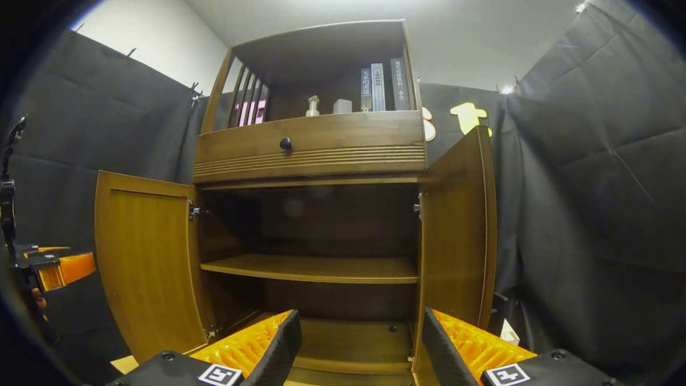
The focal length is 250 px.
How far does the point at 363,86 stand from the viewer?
67.6 cm

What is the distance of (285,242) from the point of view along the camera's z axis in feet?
2.961

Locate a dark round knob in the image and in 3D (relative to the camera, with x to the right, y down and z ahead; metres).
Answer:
(285, 144), at (-0.122, -0.116, 0.502)

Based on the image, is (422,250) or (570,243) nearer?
(422,250)

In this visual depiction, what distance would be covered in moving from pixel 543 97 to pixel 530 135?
22.2 cm

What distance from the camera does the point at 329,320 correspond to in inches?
32.91

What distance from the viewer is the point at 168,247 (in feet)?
1.456

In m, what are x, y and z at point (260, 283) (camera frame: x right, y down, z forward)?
(-0.336, 0.403, 0.888)

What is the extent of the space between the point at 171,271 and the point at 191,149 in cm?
96.1

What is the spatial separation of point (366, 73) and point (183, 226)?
70.1 cm

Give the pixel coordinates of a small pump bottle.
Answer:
(312,106)

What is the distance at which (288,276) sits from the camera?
50.6 cm

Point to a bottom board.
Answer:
(349, 343)

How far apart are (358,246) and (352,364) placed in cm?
47.2

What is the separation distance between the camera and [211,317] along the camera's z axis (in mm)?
547

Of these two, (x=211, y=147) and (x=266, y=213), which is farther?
(x=266, y=213)

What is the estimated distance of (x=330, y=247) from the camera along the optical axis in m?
0.884

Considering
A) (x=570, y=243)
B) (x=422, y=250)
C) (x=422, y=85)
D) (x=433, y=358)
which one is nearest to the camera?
(x=433, y=358)

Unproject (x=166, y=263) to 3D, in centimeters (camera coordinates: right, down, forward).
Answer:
(-40.0, 16.6, 43.0)

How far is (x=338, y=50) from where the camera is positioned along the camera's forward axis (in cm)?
70.0
